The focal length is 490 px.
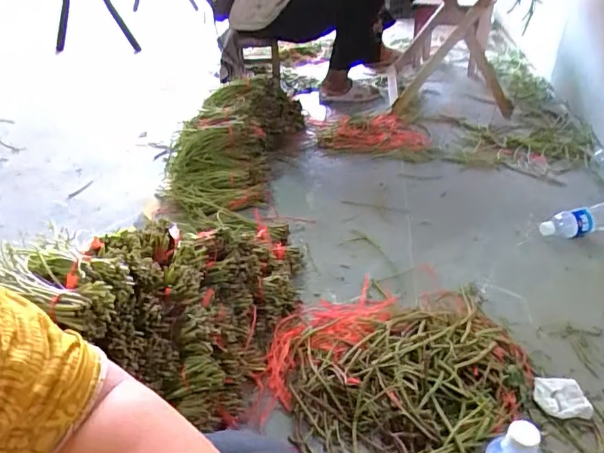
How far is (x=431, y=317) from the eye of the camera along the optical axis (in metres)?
0.953

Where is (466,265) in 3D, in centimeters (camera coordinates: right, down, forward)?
(39.7, 9.5, 121.5)

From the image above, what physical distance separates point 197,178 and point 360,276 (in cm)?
56.2

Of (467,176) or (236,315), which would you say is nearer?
(236,315)

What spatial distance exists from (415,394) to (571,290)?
0.588 metres

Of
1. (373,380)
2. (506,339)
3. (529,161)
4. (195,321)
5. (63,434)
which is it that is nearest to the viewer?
(63,434)

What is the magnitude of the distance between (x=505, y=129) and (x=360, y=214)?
84.8cm

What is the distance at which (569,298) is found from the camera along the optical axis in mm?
1195

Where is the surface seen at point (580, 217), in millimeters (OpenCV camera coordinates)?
(683, -22, 1250)

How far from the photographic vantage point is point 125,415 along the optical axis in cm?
24.2

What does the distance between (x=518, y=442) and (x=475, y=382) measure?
30.8 centimetres

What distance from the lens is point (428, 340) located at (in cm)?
91.5

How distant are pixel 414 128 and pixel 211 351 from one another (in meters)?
1.306

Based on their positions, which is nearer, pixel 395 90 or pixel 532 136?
pixel 532 136

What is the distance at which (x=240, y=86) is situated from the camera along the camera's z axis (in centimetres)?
155.7

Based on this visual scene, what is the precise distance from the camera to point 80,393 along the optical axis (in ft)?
0.783

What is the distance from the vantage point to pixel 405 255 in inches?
48.16

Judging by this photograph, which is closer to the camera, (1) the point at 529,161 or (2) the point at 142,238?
(2) the point at 142,238

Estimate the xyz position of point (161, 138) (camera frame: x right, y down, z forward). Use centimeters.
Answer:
(-51.0, -31.9, 176.7)

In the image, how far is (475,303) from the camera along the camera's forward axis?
1048mm

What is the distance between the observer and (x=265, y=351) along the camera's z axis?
91.7 centimetres

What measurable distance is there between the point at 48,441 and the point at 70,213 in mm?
1395

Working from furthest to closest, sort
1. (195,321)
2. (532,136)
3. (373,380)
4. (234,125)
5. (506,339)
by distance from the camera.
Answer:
(532,136)
(234,125)
(506,339)
(373,380)
(195,321)
